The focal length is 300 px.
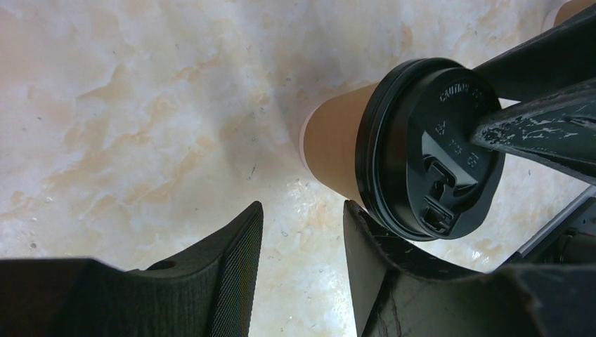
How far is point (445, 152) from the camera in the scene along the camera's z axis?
134 mm

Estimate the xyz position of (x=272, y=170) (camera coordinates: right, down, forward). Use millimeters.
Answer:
(-21, 2, 208)

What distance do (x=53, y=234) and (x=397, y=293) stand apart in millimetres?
177

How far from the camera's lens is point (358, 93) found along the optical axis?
6.44 inches

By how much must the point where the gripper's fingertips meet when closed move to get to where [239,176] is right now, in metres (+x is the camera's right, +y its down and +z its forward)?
(-0.041, -0.014, 0.049)

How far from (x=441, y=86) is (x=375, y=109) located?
0.030 m

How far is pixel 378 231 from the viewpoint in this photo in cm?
10.2

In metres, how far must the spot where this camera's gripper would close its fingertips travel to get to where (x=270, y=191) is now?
0.064

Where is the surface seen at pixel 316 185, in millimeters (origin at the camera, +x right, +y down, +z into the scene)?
(10, 13, 225)

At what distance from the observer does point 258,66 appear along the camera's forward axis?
0.194 metres

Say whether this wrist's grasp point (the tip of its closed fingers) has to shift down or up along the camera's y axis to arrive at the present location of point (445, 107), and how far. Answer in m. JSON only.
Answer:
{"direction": "up", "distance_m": 0.046}

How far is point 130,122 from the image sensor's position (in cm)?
16.6

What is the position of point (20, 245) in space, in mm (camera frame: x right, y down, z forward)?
(-142, 39, 151)

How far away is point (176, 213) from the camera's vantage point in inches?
7.22

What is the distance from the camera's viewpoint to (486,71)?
0.534 feet

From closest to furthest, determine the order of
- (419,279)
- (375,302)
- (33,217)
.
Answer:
1. (419,279)
2. (375,302)
3. (33,217)

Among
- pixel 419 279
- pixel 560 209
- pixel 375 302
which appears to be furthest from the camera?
pixel 560 209

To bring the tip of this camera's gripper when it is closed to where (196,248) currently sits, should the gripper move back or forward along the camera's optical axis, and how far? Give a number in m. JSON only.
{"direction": "back", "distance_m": 0.061}

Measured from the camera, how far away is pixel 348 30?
0.221 meters

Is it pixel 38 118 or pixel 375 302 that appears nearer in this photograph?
pixel 375 302

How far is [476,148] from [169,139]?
0.539ft

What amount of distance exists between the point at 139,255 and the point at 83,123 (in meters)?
0.079

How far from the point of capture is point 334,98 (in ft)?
0.689

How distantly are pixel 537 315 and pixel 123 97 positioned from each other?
0.187 meters

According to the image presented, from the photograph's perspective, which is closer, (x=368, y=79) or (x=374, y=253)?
(x=374, y=253)

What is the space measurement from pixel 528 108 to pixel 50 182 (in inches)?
8.96

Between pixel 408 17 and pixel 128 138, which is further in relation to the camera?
pixel 408 17
